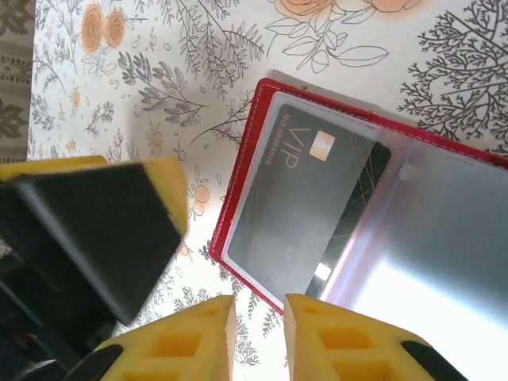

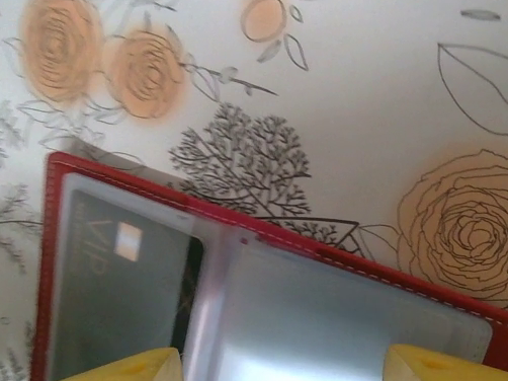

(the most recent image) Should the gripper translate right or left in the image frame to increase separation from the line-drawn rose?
Left.
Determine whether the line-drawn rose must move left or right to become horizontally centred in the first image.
Right.
